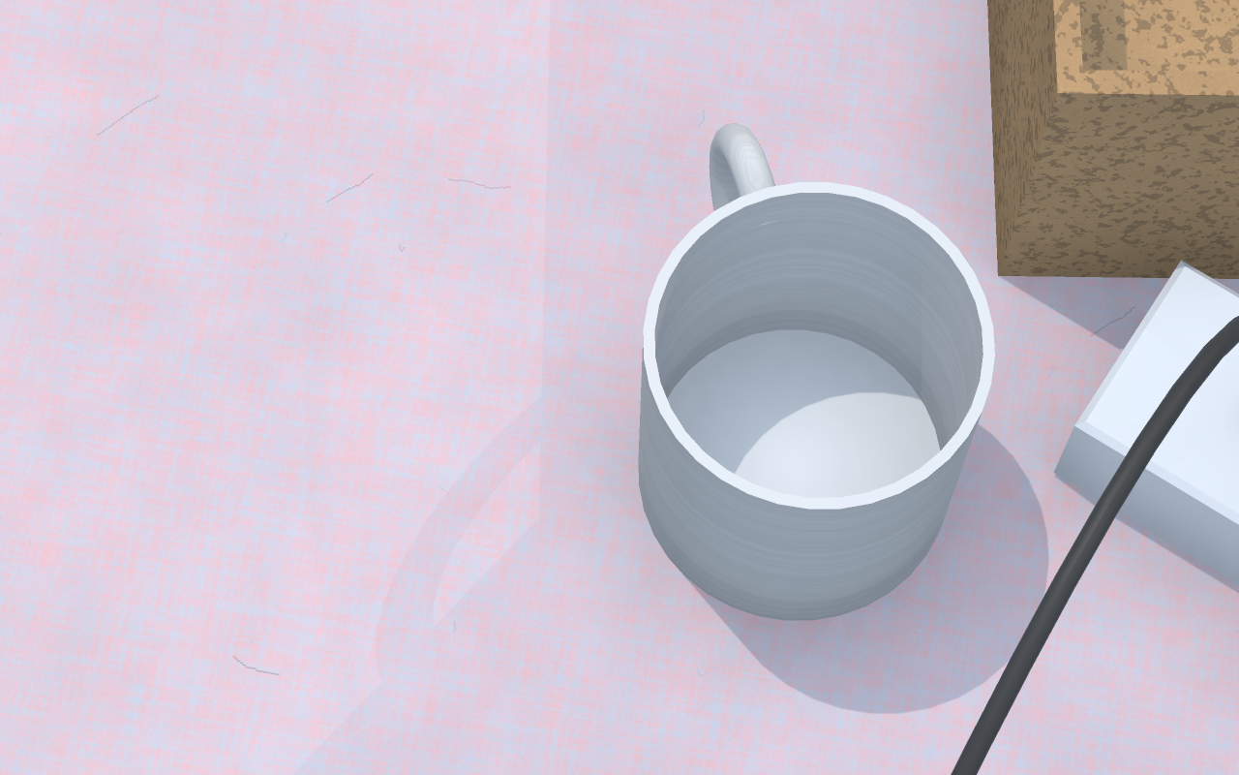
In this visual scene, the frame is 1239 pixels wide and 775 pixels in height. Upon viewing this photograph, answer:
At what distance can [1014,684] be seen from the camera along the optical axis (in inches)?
22.82

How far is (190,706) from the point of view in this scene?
80.9 cm

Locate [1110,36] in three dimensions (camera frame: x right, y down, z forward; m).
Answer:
(0.149, -0.106, 0.881)

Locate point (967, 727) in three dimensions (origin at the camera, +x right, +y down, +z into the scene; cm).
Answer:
(9.7, 9.4, 80.8)

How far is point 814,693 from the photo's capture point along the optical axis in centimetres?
81.1

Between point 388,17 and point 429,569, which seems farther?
point 388,17

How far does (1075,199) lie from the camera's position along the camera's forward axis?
0.805 metres

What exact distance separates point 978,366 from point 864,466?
88 millimetres

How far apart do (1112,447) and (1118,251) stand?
0.236 feet

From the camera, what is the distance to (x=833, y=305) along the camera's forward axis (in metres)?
0.825

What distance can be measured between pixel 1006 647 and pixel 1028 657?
240 millimetres

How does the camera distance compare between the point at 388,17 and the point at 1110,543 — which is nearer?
the point at 1110,543

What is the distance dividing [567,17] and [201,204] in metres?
0.125

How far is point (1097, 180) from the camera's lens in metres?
0.794

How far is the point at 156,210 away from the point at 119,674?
0.142 meters

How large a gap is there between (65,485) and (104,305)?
0.056m

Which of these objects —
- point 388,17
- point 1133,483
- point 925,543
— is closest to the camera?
point 1133,483

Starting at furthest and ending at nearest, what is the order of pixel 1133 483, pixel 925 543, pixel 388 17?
pixel 388 17 > pixel 925 543 > pixel 1133 483

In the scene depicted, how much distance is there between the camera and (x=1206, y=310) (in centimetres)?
80.6

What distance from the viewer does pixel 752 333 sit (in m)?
0.844

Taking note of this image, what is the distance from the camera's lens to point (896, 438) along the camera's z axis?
2.736 feet

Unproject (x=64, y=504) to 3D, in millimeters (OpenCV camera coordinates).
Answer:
(-159, 33, 830)
